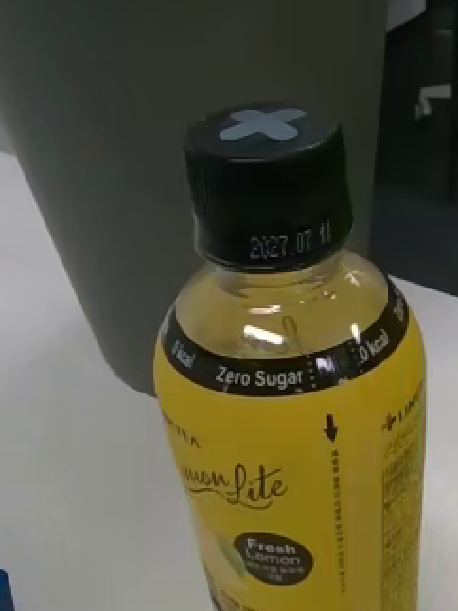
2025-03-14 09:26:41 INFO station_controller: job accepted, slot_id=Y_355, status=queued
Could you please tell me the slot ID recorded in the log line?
Y_355
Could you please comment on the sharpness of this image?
Somewhat soft and grainy
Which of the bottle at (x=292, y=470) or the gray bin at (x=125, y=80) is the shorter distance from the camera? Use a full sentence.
Looking at the bottle at (x=292, y=470) and the gray bin at (x=125, y=80), what sits nearer the lens is the bottle.
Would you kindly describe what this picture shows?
A yellow-labelled lemon drink bottle with a black cap stands on a white surface in front of a large dark gray object.
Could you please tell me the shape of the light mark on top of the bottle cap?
An X-like cross
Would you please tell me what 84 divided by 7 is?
84 divided by 7 is 12.
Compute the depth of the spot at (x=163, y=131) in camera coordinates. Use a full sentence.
Along the camera's viewing axis, the spot at (x=163, y=131) is 29.0 centimetres out.
